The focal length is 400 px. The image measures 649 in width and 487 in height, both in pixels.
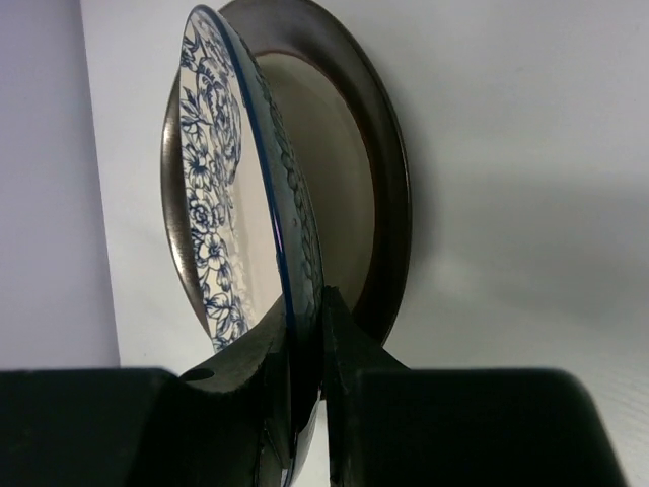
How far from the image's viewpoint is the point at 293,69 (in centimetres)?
19.0

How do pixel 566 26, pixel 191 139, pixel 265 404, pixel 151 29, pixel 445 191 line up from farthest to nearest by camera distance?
1. pixel 151 29
2. pixel 191 139
3. pixel 445 191
4. pixel 566 26
5. pixel 265 404

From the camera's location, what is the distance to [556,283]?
149 millimetres

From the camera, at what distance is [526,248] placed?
155mm

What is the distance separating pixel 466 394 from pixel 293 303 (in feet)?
0.28

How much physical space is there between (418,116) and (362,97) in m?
0.03

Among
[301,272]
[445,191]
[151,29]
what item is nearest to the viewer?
[301,272]

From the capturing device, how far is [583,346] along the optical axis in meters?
0.14

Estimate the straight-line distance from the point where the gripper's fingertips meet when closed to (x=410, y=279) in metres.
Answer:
0.07

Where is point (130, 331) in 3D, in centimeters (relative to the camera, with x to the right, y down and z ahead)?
(-26.7, 11.5, 54.2)

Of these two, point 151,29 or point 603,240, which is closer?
point 603,240

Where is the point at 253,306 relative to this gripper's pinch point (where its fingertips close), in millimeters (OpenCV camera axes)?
(-39, 17, 93)

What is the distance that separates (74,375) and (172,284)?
0.40 metres

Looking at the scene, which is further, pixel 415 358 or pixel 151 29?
pixel 151 29

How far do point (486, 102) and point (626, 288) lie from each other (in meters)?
0.08

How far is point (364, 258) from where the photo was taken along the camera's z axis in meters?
0.18

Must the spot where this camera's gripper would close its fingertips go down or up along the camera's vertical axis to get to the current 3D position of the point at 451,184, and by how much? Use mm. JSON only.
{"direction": "up", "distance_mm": 46}

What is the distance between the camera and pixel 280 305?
12.3cm

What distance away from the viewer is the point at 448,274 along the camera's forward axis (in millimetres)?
181

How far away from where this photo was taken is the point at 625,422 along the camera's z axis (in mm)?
139

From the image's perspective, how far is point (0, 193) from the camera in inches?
18.15

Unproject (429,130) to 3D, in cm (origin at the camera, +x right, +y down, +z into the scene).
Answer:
(4.6, -5.2, 17.8)

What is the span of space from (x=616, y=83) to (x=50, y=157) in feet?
1.85

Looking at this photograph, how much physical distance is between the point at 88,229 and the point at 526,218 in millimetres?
549

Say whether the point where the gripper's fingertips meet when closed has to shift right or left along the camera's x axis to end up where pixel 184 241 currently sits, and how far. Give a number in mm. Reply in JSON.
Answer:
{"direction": "left", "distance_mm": 98}

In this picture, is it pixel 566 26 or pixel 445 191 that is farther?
pixel 445 191

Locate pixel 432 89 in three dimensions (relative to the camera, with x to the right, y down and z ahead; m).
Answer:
(0.046, -0.068, 0.174)
